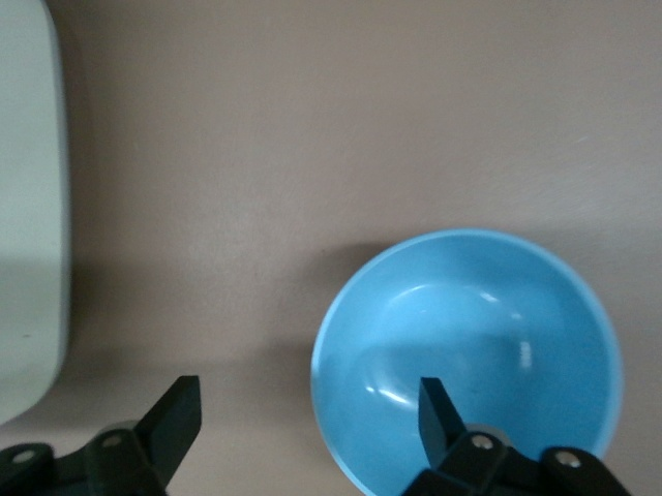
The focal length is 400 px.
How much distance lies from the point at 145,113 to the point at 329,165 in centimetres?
11.1

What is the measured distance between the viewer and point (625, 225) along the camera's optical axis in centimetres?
23.0

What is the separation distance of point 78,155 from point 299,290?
15.0 cm

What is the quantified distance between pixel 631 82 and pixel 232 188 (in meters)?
0.237

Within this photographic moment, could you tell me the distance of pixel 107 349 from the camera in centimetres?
23.3

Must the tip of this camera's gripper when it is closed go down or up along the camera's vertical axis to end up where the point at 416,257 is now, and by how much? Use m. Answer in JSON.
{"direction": "up", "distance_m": 0.060}

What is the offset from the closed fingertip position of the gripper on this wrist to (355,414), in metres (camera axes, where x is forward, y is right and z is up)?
(0.042, 0.021, -0.022)

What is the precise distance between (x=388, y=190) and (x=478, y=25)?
108mm

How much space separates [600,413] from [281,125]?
218 mm

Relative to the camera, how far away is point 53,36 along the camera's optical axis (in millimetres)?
203

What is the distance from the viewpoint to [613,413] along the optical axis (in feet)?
0.600

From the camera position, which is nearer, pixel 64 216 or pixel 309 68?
pixel 64 216

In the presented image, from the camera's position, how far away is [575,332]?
0.645 ft

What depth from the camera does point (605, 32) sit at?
0.228 metres

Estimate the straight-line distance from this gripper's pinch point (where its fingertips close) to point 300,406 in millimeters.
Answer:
75

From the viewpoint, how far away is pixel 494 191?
23.0cm

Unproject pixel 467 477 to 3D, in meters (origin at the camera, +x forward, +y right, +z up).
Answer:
(0.089, 0.030, -0.051)

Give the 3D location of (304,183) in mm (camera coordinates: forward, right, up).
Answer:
(230, -17, 40)

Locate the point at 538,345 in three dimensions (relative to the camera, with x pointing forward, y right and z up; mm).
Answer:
(212, 109, -50)

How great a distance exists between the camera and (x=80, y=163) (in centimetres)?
23.0

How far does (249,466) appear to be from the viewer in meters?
0.234

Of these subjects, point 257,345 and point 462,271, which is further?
point 257,345

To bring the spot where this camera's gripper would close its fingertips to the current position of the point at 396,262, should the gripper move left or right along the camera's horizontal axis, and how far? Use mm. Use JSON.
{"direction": "right", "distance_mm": 41}

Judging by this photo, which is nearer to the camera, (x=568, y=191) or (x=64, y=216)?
(x=64, y=216)

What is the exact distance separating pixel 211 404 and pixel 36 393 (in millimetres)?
87
